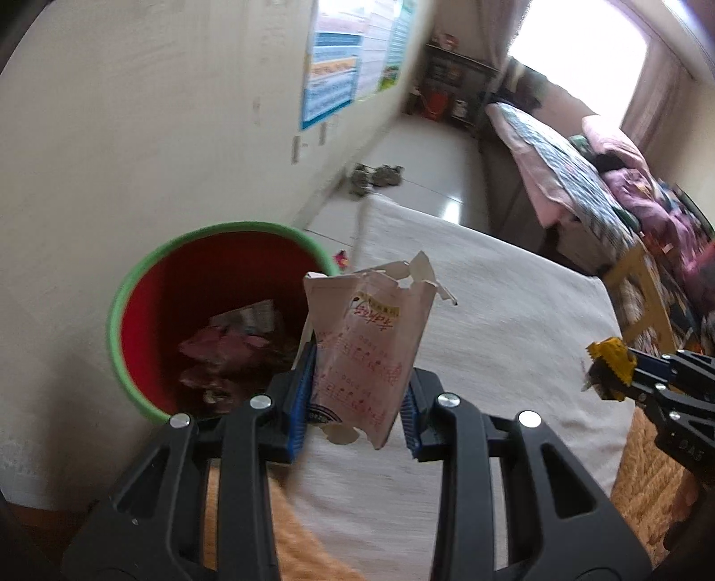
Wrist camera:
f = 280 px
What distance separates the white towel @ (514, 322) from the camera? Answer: 31.5 centimeters
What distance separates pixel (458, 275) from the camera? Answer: 34.4 centimeters
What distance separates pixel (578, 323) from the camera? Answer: 33.7 centimeters
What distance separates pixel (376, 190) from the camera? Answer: 120.6 centimeters
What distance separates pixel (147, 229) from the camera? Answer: 31.9 centimeters
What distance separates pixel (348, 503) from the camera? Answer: 17.1 centimeters
